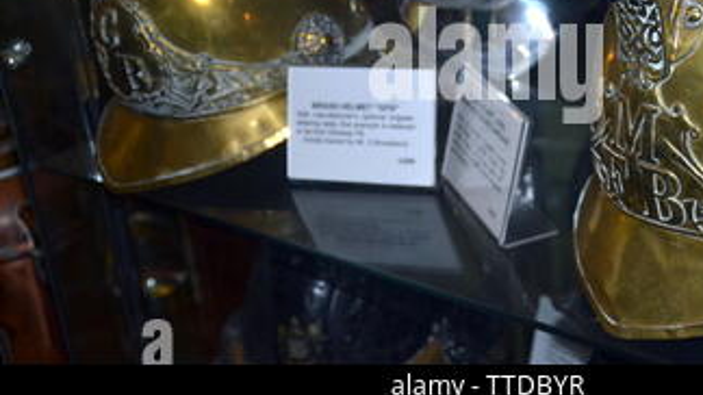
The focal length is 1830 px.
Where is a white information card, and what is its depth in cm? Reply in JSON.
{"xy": [487, 157], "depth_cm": 103.9}
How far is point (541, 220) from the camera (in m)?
1.053
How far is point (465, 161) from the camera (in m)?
1.064
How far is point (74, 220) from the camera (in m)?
1.185
